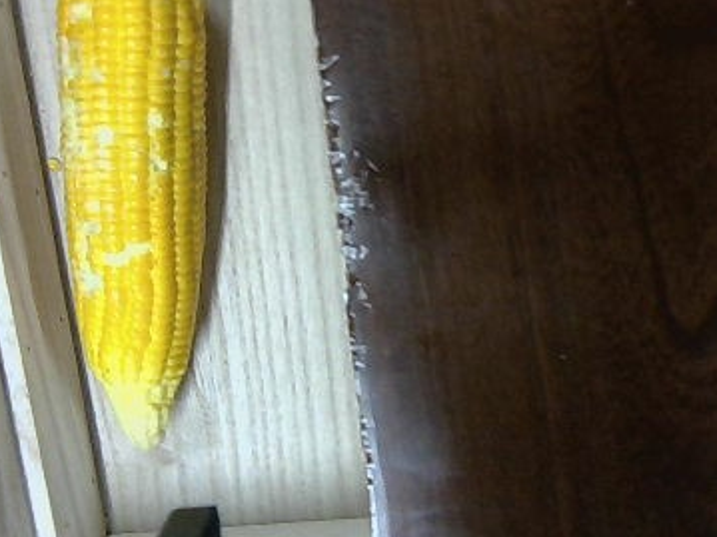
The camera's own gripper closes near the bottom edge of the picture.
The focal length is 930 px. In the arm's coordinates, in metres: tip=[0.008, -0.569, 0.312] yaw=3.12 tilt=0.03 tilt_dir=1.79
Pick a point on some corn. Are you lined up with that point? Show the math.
Corn: at (132, 12)
Where the gripper would land: (467, 334)
Gap right in the image ≈ -0.104 m
Gap up in the image ≈ 0.098 m
Image right, in the arm's axes = (cos(yaw), sin(yaw)) = (cos(3.12), sin(3.12)) = (-1.000, 0.022)
Image up, in the arm's axes = (-sin(yaw), cos(yaw)) = (-0.022, -1.000)
Move = gap right · image right + gap up · image up = -0.104 · (-1.000, 0.022) + 0.098 · (-0.022, -1.000) = (0.102, -0.100) m
Goal = tip + move = (0.008, -0.569) + (0.102, -0.100) = (0.110, -0.669) m
Length of the move = √(0.102² + (-0.100)²) = 0.143 m
Lined up (within 0.02 m)? 0.143 ≥ 0.02, so no
